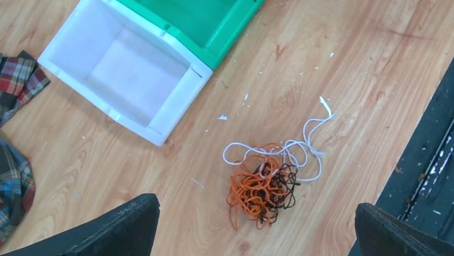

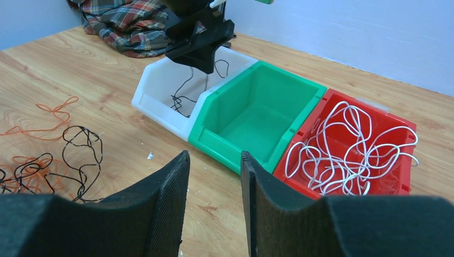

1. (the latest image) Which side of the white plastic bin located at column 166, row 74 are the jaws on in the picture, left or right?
Right
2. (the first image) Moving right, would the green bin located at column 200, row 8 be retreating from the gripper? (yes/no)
No
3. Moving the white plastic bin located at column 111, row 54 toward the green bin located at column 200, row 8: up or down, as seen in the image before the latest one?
Up
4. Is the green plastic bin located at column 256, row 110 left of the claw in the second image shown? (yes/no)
No
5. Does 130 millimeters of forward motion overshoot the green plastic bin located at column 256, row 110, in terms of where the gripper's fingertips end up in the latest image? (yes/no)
No
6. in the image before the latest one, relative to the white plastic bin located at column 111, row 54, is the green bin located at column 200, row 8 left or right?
Right
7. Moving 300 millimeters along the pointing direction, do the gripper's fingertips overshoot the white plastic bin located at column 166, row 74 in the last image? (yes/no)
Yes
